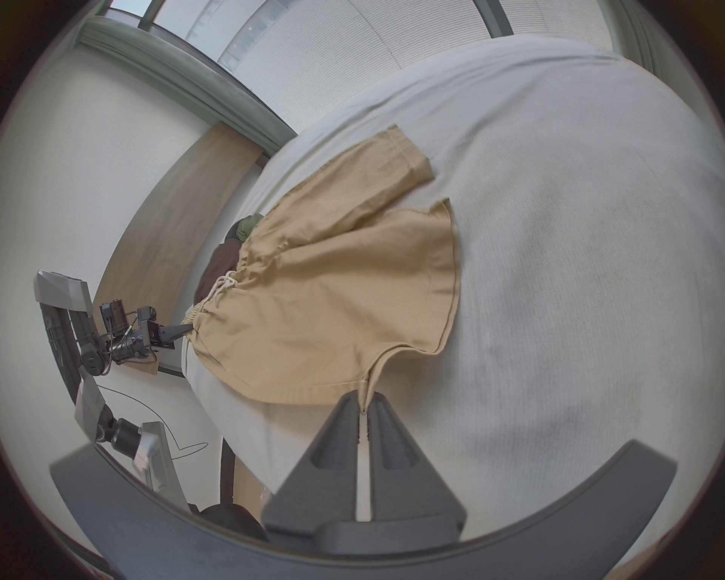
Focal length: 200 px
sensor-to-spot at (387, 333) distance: 158 millimeters
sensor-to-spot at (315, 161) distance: 487 millimeters
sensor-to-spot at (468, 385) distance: 116 millimeters
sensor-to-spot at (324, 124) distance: 724 millimeters
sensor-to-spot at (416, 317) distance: 156 millimeters
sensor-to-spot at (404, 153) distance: 251 millimeters
